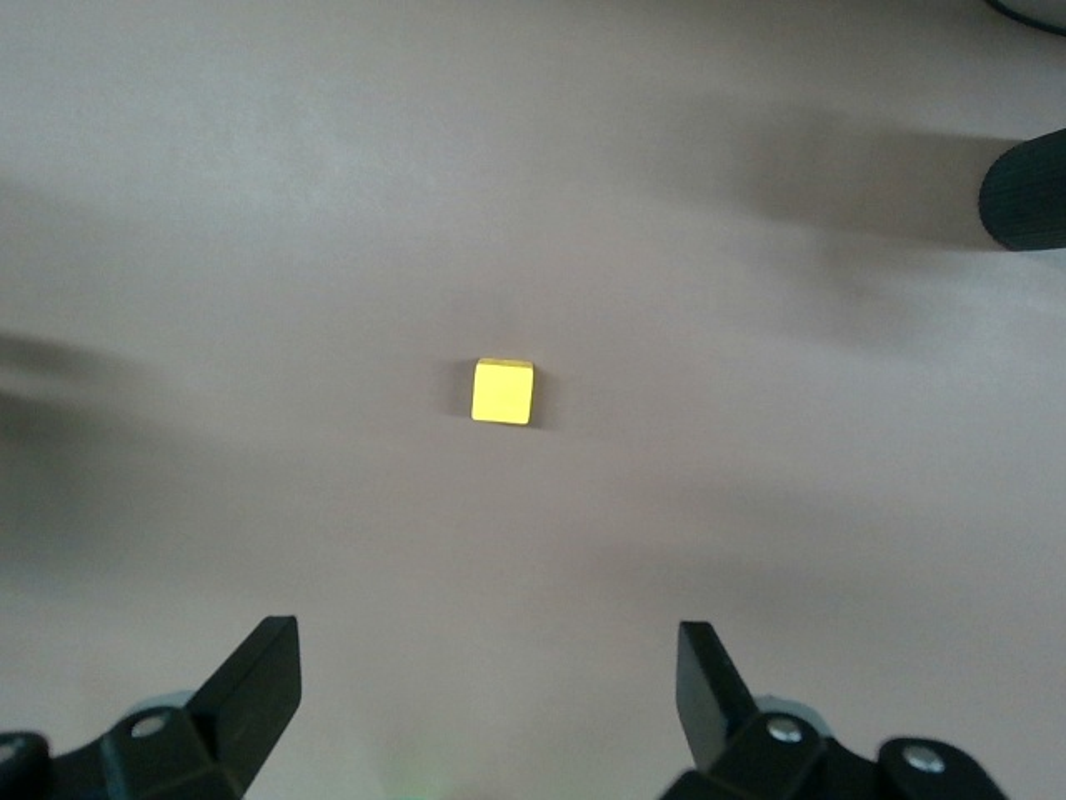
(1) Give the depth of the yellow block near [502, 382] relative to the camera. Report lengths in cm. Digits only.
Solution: 55.4
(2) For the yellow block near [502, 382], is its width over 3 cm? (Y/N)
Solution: Y
